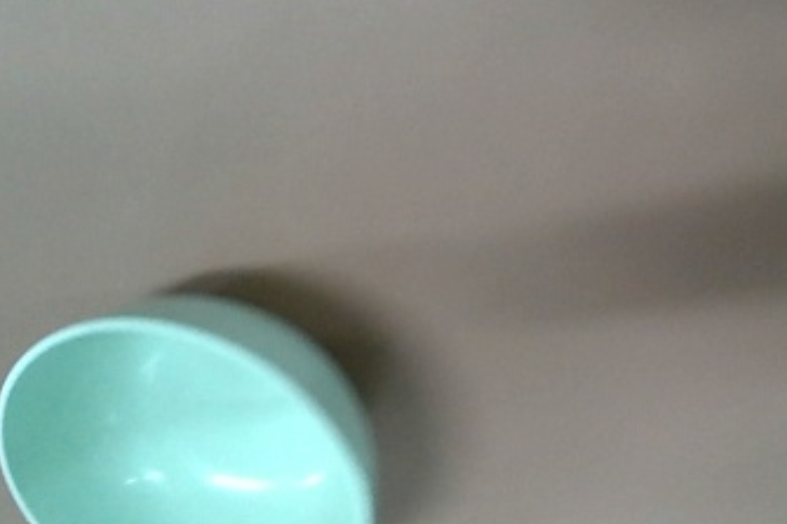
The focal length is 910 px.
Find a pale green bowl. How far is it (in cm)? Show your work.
Pixel: (182, 438)
Opposite edges: (1, 464), (372, 464)
Size in the image = 372 - 1 = 371 px
True size ≈ 13.2 cm
Distance from the camera = focal length × true size / size in the image = 910 × 13.2 / 371 = 32.4 cm
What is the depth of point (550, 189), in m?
0.289
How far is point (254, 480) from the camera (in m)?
0.348
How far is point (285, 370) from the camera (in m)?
0.284
